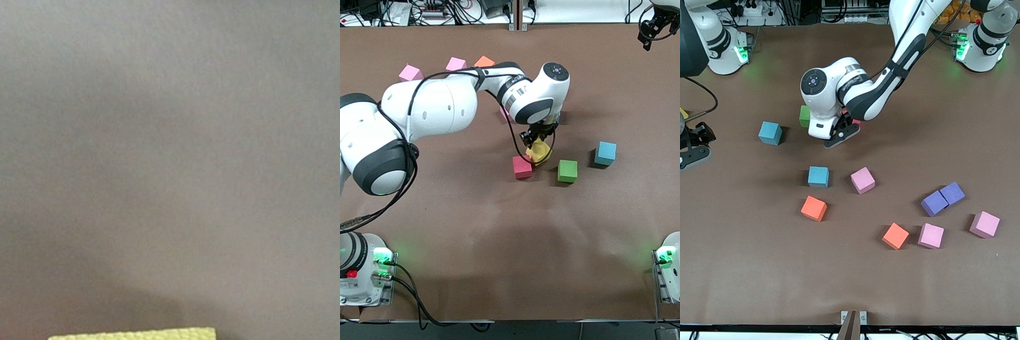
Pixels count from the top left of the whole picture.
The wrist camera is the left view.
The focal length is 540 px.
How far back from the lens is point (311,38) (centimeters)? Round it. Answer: 20 cm
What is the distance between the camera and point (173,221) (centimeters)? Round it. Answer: 21 cm
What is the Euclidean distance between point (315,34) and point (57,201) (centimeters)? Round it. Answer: 11 cm
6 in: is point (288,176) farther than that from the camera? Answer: yes
